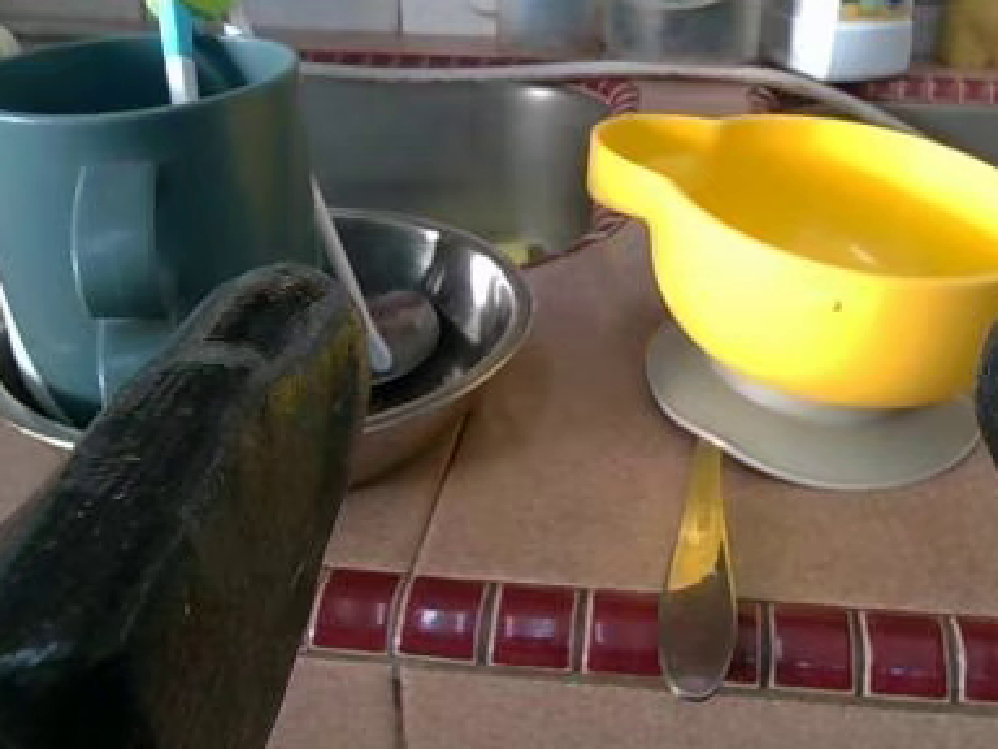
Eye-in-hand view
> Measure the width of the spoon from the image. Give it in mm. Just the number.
14
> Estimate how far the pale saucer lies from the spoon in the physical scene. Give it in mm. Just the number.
59
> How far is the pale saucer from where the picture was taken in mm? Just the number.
273
